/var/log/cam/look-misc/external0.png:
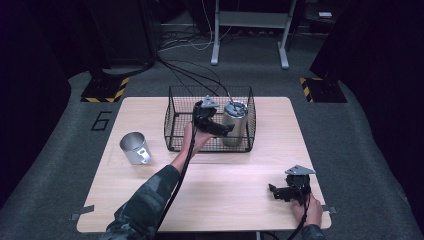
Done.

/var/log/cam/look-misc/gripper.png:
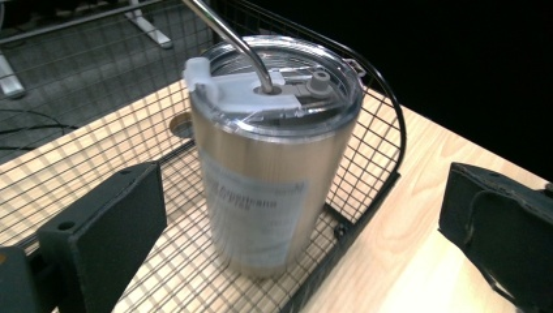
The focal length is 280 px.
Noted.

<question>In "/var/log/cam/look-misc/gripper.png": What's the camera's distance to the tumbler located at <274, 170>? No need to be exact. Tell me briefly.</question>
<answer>The depth is 5 in.</answer>
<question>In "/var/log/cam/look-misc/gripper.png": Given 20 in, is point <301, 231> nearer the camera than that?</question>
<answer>Yep.</answer>
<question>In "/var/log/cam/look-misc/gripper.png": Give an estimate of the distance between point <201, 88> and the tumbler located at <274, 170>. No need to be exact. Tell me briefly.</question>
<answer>2 in</answer>
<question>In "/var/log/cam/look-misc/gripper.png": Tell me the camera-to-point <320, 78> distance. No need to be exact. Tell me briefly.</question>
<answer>I'd say 6 in.</answer>
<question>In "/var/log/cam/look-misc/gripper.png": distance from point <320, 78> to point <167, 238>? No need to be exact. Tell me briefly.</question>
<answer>Estimated: 8 in.</answer>
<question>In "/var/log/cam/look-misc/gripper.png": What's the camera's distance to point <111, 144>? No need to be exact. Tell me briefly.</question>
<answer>About 13 in.</answer>
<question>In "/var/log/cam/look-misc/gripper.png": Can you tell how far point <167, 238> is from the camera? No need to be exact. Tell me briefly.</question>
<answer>It's roughly 10 in from the lens.</answer>
